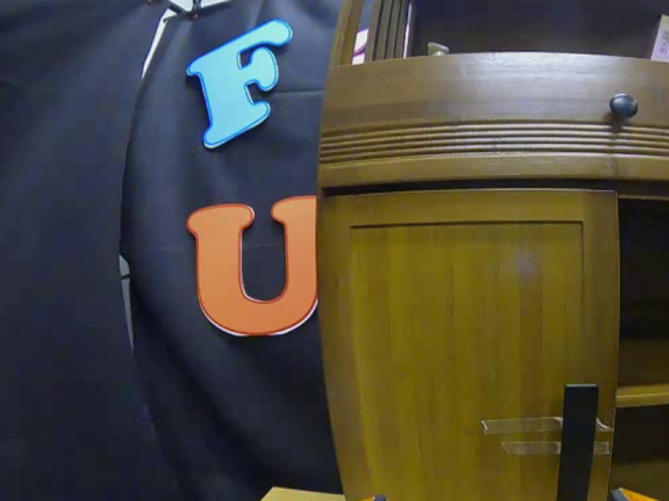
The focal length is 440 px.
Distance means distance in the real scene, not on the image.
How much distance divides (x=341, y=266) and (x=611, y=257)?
23.1 cm

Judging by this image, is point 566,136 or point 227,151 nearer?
point 566,136

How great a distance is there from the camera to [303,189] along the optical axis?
2.791ft

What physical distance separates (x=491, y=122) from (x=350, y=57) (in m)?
0.193

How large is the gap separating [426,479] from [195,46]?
1.109m

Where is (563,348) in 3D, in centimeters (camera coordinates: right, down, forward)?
(18.8, 9.2, 31.6)

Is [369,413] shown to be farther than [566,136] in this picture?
Yes

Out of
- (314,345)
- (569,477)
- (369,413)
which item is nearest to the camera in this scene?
(569,477)

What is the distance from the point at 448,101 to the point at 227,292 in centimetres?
64.8

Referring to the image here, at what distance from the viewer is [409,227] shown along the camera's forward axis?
36.5 centimetres

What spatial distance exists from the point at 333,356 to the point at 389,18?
0.562 metres

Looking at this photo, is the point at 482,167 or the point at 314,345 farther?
the point at 314,345

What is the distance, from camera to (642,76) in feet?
0.960

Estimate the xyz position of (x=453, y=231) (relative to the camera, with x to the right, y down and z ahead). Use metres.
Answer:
(0.098, -0.019, 0.352)

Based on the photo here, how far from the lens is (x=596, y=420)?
28.1 cm

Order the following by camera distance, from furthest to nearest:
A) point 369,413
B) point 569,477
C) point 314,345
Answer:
point 314,345 > point 369,413 > point 569,477

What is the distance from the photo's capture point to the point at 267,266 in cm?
86.1

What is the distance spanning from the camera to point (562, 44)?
64.8 centimetres

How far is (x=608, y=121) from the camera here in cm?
30.2

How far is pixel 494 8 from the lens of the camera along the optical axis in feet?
2.278

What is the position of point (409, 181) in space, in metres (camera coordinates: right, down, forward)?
(0.061, -0.067, 0.364)

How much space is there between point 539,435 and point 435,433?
0.314ft

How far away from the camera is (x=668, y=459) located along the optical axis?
0.491 meters
